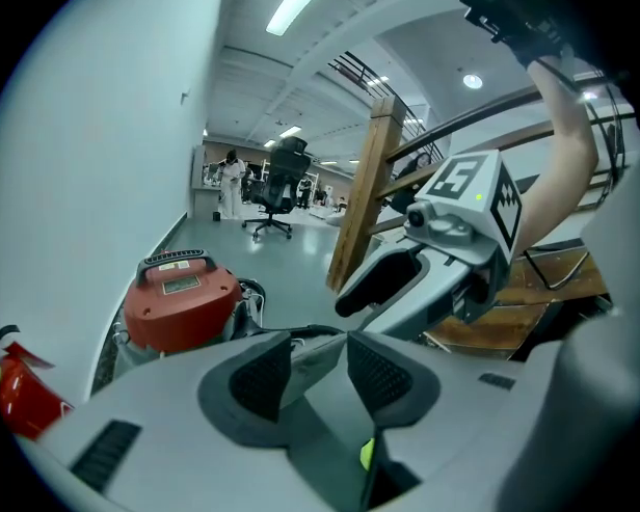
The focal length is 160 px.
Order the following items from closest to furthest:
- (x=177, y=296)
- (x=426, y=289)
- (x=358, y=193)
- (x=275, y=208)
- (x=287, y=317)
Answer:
(x=426, y=289)
(x=177, y=296)
(x=287, y=317)
(x=358, y=193)
(x=275, y=208)

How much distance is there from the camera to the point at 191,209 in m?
1.840

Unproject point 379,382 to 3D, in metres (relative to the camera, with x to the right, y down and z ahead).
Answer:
(0.031, 0.065, 0.065)

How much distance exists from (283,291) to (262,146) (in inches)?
213.09

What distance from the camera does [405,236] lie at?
0.165 meters

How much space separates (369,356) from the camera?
73 mm

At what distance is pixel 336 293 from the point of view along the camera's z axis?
42.35 inches

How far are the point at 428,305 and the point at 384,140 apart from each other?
0.932m

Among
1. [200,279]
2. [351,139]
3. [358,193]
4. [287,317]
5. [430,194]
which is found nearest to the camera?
[430,194]

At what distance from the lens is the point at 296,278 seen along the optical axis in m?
1.131

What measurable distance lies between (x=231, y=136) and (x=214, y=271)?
5795 mm

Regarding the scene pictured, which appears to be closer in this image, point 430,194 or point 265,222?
point 430,194

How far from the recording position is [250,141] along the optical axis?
4146 millimetres

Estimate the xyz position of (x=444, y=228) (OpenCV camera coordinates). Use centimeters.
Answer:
(10.2, -2.3, 10.9)

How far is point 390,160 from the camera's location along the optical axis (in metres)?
0.749

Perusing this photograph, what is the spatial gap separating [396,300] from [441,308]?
0.032m

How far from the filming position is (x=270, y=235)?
190.1 cm

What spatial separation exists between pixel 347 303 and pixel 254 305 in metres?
0.300

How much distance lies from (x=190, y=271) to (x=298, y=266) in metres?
1.082

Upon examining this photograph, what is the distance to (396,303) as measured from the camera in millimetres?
104

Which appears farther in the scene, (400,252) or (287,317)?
(287,317)

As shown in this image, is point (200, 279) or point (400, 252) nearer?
point (400, 252)

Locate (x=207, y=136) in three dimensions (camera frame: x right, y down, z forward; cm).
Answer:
(-348.3, -373.8, 353.5)
